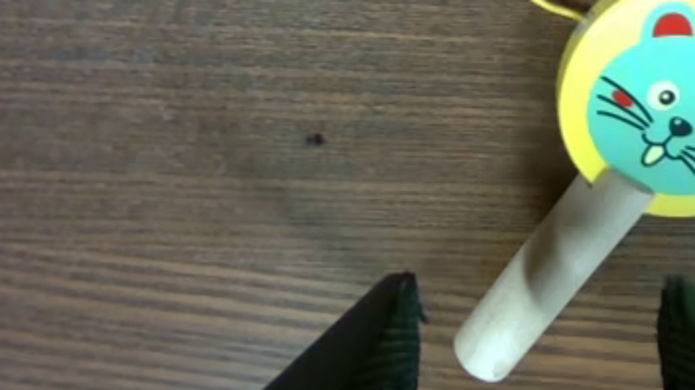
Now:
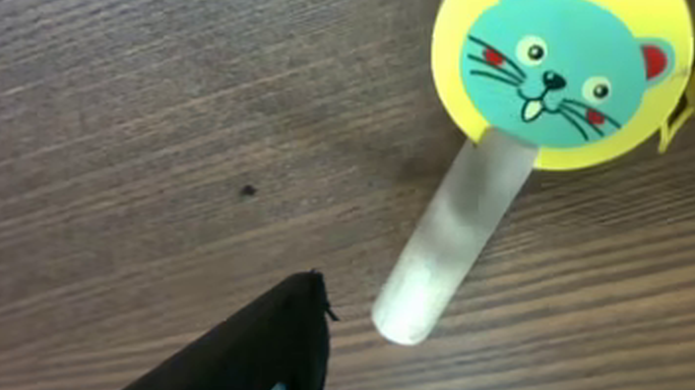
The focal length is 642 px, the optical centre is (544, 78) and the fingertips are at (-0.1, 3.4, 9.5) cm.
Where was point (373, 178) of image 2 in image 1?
[451, 169]
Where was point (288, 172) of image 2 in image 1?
[369, 135]
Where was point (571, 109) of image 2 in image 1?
[693, 156]
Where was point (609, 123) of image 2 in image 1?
out of view
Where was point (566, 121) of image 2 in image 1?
[685, 167]
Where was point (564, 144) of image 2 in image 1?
[680, 191]
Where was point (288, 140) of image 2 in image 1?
[386, 104]
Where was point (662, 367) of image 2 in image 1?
out of view
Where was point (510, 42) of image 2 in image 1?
[643, 85]
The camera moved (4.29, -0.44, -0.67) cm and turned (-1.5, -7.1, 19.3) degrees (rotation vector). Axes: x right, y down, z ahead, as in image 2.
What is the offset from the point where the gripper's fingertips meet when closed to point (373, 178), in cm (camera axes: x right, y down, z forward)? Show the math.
In image 1: (451, 169)
Lens distortion: small
Without the rotation = (451, 169) rotated by (1.5, 7.1, -19.3) degrees = (562, 164)
Shift in x = 562 − 373 = 189 px
Pixels from centre = 562 − 544 = 18 px
Depth = (focal length × move right − pixels from centre × move ahead) ÷ shift = (642 × 4.29 − 18 × (-0.67)) ÷ 189 = (2754.18 − (-12.06)) ÷ 189 = 2766.24 ÷ 189 = 14.6 cm
Right of the camera = (x − centre x) × depth ÷ focal length = (373 − 544) × 14.6 ÷ 642 = -3.9 cm
Down from the camera = (y − centre y) × depth ÷ focal length = (178 − 78) × 14.6 ÷ 642 = 2.3 cm
From the fingertips = (right, down, depth) − fingertips = (-3.9, 2.3, 14.6) − (-0.1, 3.4, 9.5) = (-3.8, -1.1, 5.1) cm
Is that point where the fingertips would close? no
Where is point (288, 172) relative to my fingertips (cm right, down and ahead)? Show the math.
In image 1: (369, 135)
Lens distortion: small
Without the rotation = (369, 135) rotated by (1.5, 7.1, -19.3) degrees = (476, 157)
Shift in x = 476 − 288 = 188 px
Pixels from centre = 476 − 544 = -68 px
Depth = (focal length × move right − pixels from centre × move ahead) ÷ shift = (642 × 4.29 − (-68) × (-0.67)) ÷ 188 = (2754.18 − 45.56) ÷ 188 = 2708.62 ÷ 188 = 14.4 cm
Right of the camera = (x − centre x) × depth ÷ focal length = (288 − 544) × 14.4 ÷ 642 = -5.7 cm
Down from the camera = (y − centre y) × depth ÷ focal length = (172 − 78) × 14.4 ÷ 642 = 2.1 cm
From the fingertips = (right, down, depth) − fingertips = (-5.7, 2.1, 14.4) − (-0.1, 3.4, 9.5) = (-5.6, -1.3, 4.9) cm
Is that point where the fingertips would close? no
